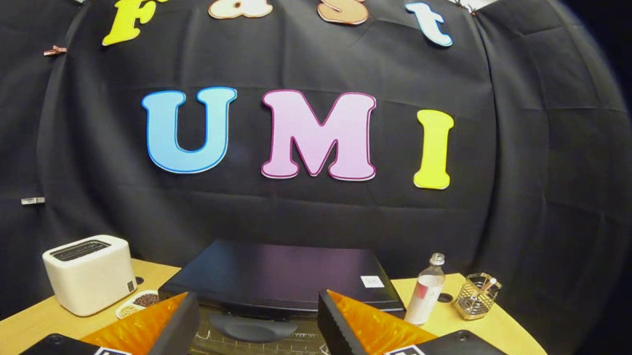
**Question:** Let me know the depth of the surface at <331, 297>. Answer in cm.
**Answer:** About 12.8 cm from the camera.

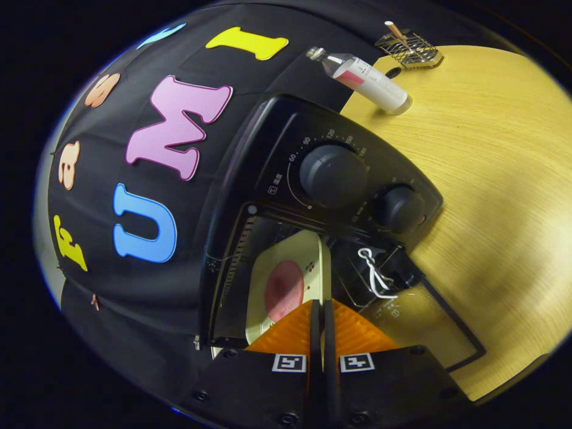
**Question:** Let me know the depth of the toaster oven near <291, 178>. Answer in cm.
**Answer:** About 10.4 cm from the camera.

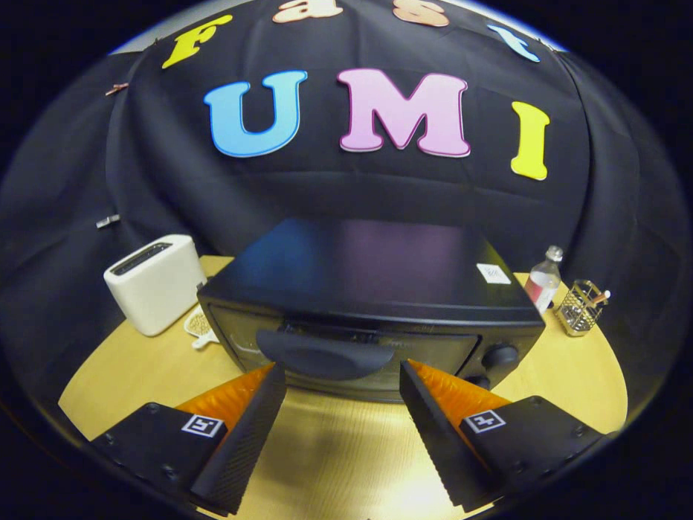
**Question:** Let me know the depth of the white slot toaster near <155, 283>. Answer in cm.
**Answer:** About 37.4 cm from the camera.

